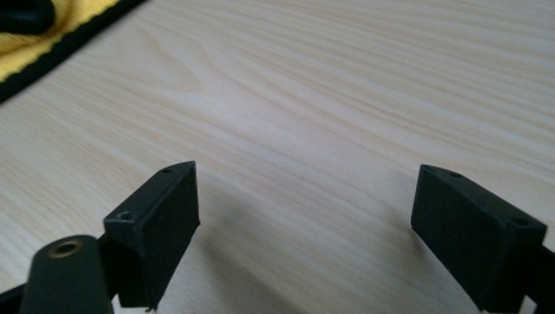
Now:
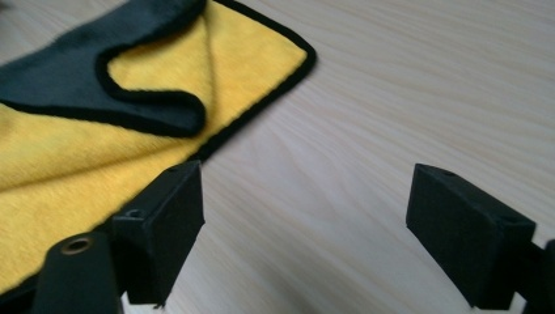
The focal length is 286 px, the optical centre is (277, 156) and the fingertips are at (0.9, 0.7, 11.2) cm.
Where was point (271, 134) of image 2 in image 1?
[137, 28]
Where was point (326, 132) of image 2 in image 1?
[196, 20]
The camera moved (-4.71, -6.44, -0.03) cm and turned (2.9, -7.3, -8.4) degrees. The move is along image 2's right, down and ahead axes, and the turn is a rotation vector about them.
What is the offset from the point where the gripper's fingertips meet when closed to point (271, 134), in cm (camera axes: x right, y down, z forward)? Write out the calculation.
Same point in image 1: (137, 28)
Lens distortion: small
Corrected for the turn = (137, 28) rotated by (-2.9, 7.3, 8.4) degrees = (199, 35)
Parallax in y = 35 - 134 = -99 px
Pixels from centre = 35 - 156 = -121 px
Depth = (focal length * move down - pixels from centre * move ahead) / parallax = (286 * (-6.44) - (-121) * (-0.03)) / (-99) = (-1841.84 - 3.63) / (-99) = -1845.47 / (-99) = 18.6 cm
Right of the camera = (x - centre x) * depth / focal length = (271 - 277) * 18.6 / 286 = -0.4 cm
Down from the camera = (y - centre y) * depth / focal length = (134 - 156) * 18.6 / 286 = -1.4 cm
From the fingertips = (right, down, depth) - fingertips = (-0.4, -1.4, 18.6) - (0.9, 0.7, 11.2) = (-1.3, -2.1, 7.4) cm
Would closing now pinch that exact spot? no
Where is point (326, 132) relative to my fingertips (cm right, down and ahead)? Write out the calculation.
Same point in image 1: (196, 20)
Lens distortion: small
Corrected for the turn = (196, 20) rotated by (-2.9, 7.3, 8.4) degrees = (254, 33)
Parallax in y = 33 - 132 = -99 px
Pixels from centre = 33 - 156 = -123 px
Depth = (focal length * move down - pixels from centre * move ahead) / parallax = (286 * (-6.44) - (-123) * (-0.03)) / (-99) = (-1841.84 - 3.69) / (-99) = -1845.53 / (-99) = 18.6 cm
Right of the camera = (x - centre x) * depth / focal length = (326 - 277) * 18.6 / 286 = 3.2 cm
Down from the camera = (y - centre y) * depth / focal length = (132 - 156) * 18.6 / 286 = -1.6 cm
From the fingertips = (right, down, depth) - fingertips = (3.2, -1.6, 18.6) - (0.9, 0.7, 11.2) = (2.3, -2.3, 7.4) cm
Would closing now pinch that exact spot? no
